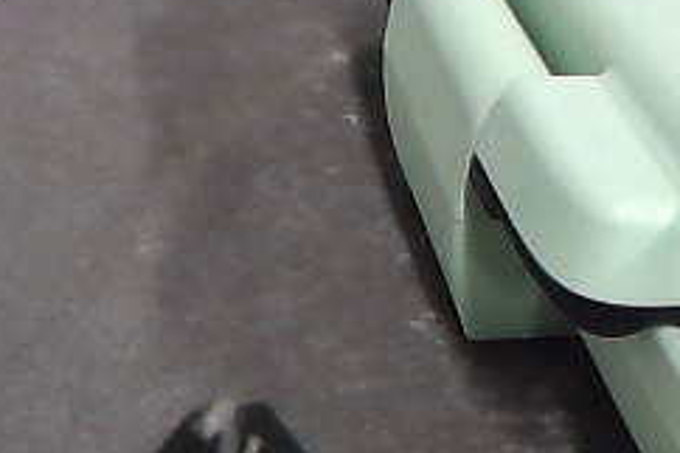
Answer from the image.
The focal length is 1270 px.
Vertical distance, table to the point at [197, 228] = 0.0 cm.
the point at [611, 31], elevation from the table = 8.4 cm.
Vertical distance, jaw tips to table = 11.5 cm.
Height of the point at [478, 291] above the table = 1.8 cm.
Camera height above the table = 20.7 cm.
